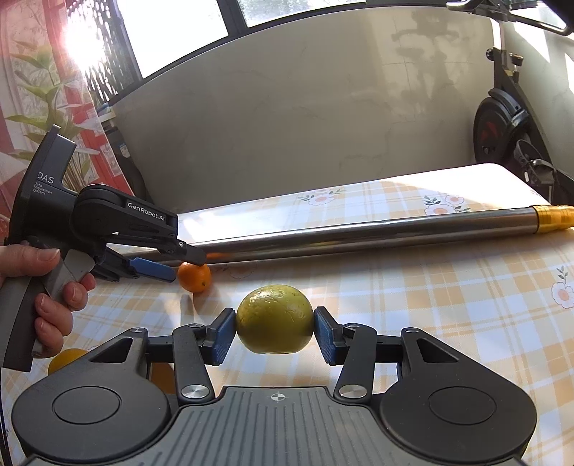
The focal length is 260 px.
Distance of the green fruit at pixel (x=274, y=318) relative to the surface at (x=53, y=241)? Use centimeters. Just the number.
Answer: 18.0
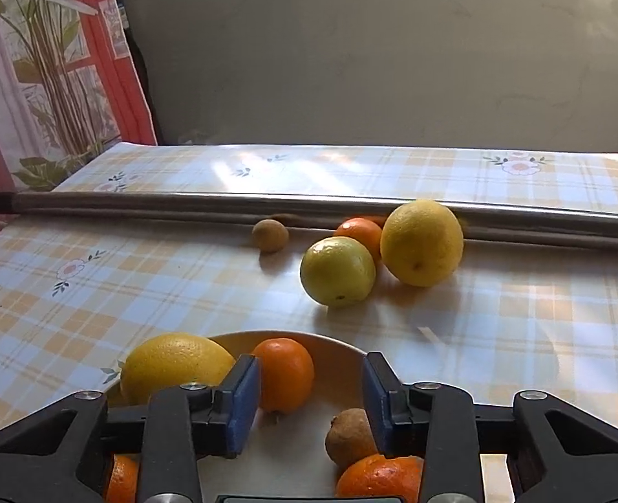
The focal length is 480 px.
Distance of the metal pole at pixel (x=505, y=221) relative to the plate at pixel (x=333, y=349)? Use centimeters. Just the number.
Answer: 16.8
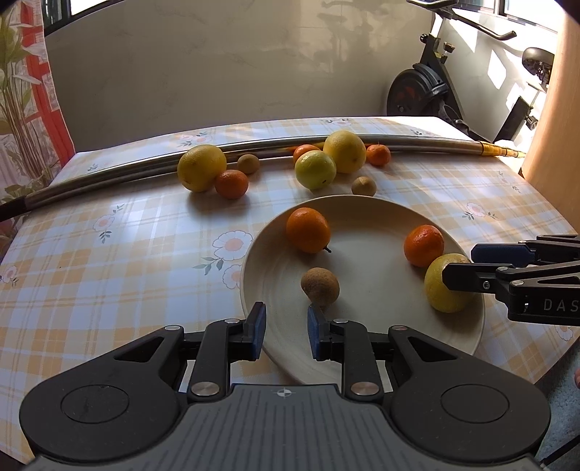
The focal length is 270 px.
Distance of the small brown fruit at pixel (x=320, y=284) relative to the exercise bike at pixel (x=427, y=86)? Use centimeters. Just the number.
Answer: 128.0
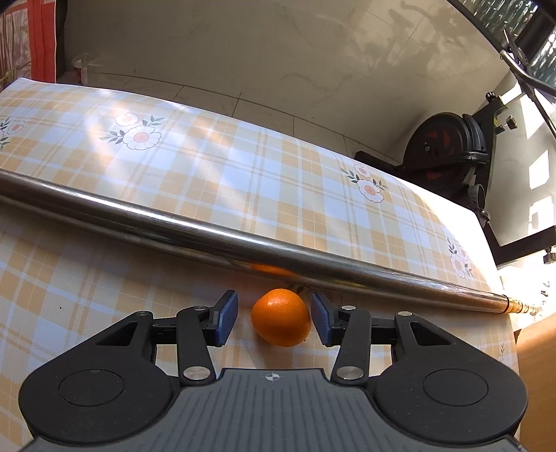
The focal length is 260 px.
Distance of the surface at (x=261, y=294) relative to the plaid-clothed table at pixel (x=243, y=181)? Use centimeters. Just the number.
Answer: 11.0
